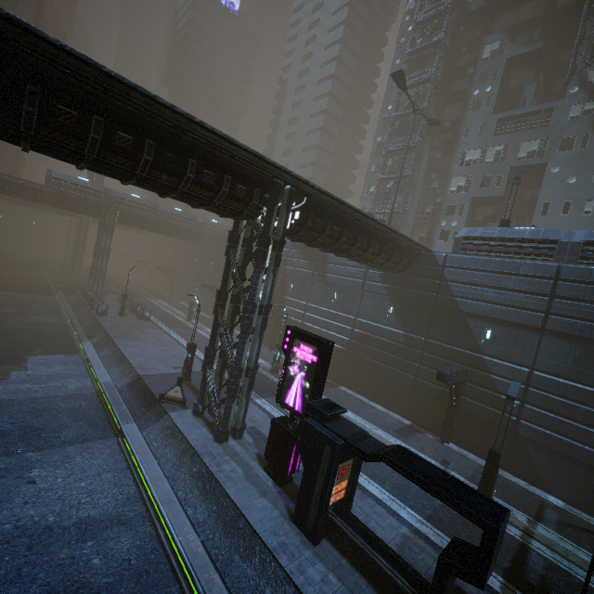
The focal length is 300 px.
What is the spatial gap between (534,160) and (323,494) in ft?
118

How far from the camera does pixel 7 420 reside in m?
13.6

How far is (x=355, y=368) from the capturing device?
81.0ft

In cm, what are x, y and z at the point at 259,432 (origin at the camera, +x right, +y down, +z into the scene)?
(-192, 694, 1516)

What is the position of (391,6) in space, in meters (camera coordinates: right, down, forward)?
(18.06, -55.60, 56.94)

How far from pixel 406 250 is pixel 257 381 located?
46.5ft

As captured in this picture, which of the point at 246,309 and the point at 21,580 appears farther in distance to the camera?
the point at 246,309

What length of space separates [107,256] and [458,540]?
4440 centimetres

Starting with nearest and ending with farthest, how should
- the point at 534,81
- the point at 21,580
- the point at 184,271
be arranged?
1. the point at 21,580
2. the point at 534,81
3. the point at 184,271

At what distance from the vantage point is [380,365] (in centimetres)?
2292

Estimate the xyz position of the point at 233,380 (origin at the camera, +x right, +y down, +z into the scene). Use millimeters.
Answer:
(-2853, 3728, 13328)

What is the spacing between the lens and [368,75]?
56.3 meters

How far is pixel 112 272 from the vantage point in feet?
233

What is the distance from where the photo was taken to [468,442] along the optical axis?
18.3 meters

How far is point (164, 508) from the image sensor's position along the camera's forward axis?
9953 mm

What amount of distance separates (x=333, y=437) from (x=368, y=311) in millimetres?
16098

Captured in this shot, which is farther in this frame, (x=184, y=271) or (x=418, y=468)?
(x=184, y=271)

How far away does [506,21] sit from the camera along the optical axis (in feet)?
107

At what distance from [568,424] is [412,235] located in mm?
26420

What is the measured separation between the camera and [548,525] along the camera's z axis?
12.9m

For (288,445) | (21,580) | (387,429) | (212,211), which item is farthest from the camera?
(387,429)

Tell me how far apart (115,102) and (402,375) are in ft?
70.5

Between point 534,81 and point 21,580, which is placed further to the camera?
point 534,81
